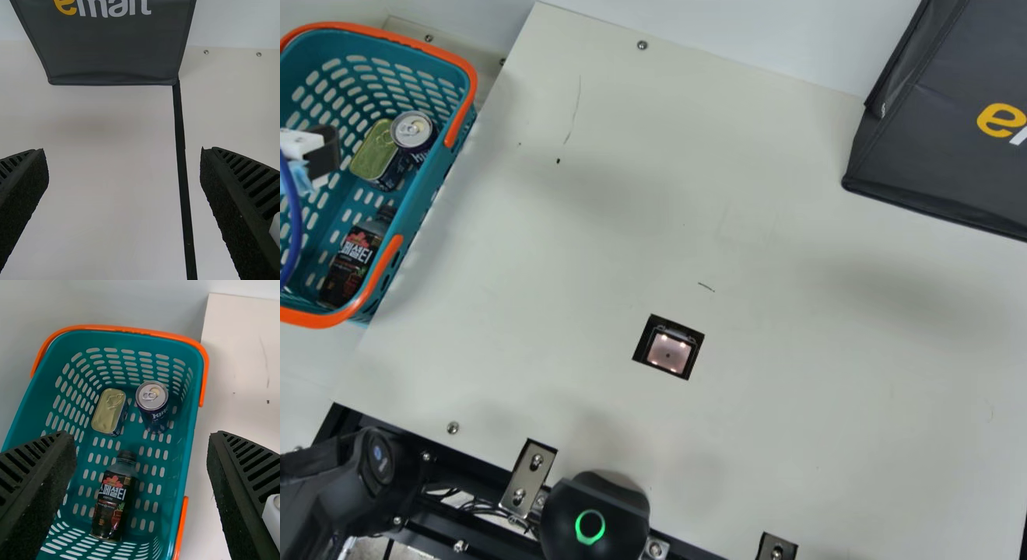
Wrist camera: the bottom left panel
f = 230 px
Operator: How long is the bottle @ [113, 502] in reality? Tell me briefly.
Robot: Roughly 162 mm.
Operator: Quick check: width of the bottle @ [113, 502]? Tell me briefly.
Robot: Somewhere near 63 mm.
